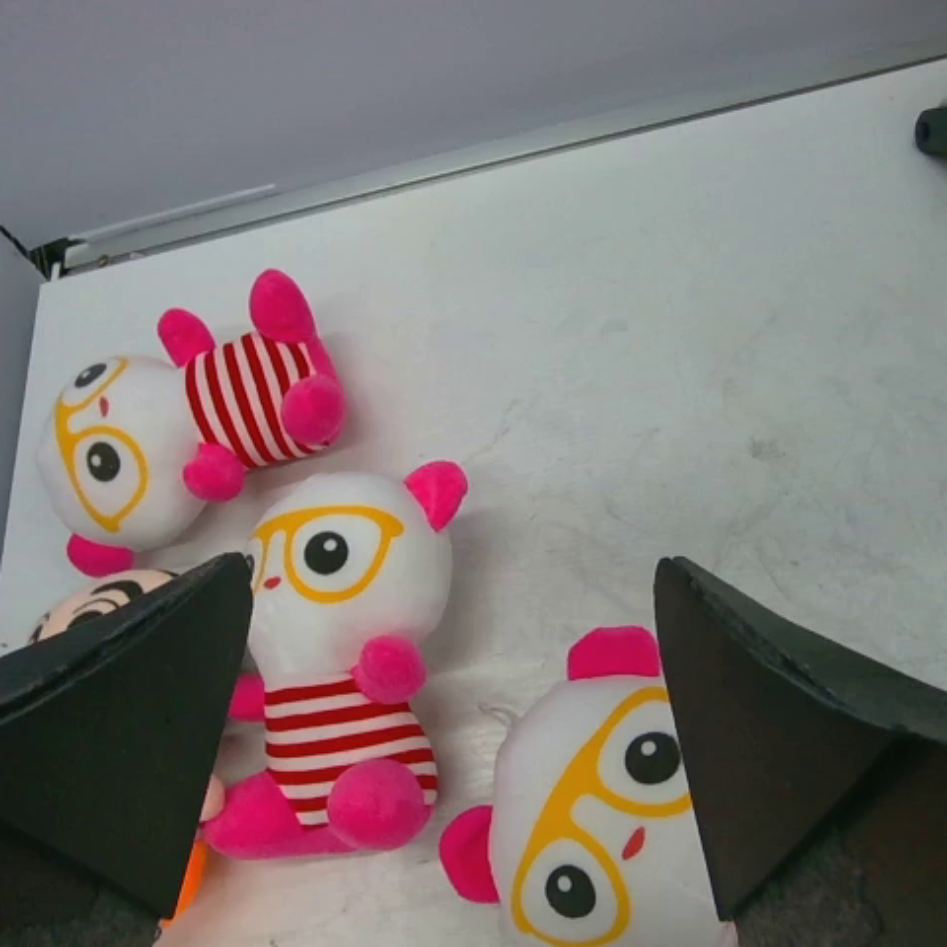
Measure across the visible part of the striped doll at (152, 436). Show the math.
Real size ≈ 17.7 cm
Opposite edges: (51, 498), (317, 336)
Size in the image = √((317 - 51)² + (498 - 336)²) = 311 px
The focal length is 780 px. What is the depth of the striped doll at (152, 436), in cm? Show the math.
Depth = focal length × real size / size in the image = 780 × 17.7 / 311 = 44.4 cm
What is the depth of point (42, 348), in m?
0.57
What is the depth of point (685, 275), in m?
0.49
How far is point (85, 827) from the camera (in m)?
0.09
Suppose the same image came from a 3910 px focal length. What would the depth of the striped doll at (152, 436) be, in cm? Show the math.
Depth = focal length × real size / size in the image = 3910 × 17.7 / 311 = 222.5 cm
